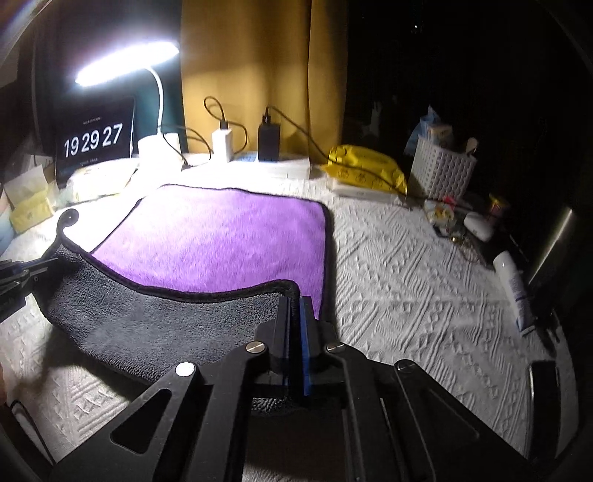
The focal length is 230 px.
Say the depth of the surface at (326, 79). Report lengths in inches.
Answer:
12.7 inches
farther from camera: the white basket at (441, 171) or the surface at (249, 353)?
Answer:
the white basket at (441, 171)
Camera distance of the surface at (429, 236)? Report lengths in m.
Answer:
0.299 metres
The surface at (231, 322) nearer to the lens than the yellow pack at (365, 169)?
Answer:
yes
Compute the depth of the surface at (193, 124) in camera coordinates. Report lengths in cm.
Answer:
40.8 centimetres
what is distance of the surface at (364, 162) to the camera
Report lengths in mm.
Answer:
330 millimetres
